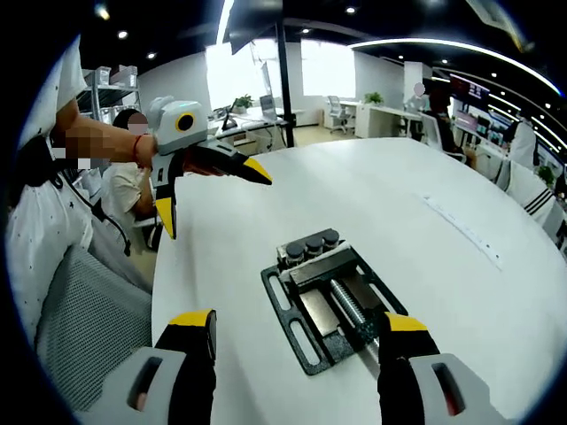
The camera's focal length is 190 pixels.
Input: what's the gap in depth from the surface at [283, 367] to the surface at [215, 179]
A. 14.4 inches B. 8.8 inches
Output: A
Input: How far away does the surface at [253, 283] sit from the point where this was shot?
A. 9.6 inches B. 5.5 inches
Output: A
Input: Which sits in front relative to the camera, the surface at [344, 339] or the surface at [238, 334]?
A. the surface at [344, 339] B. the surface at [238, 334]
Output: A
